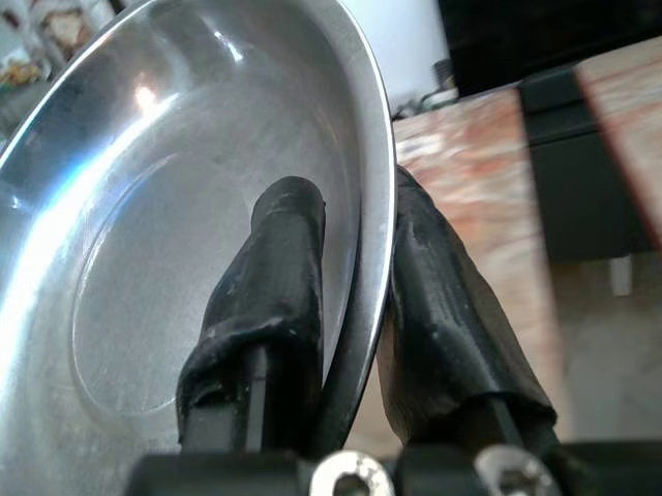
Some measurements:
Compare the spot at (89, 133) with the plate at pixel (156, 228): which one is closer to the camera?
The plate at pixel (156, 228).

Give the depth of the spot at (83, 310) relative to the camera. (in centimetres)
16.0cm.

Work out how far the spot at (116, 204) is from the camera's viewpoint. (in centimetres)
17.6cm.

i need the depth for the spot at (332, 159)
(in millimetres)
109mm.

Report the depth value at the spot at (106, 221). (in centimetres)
17.6cm.

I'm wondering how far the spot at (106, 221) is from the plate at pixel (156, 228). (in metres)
0.039m.

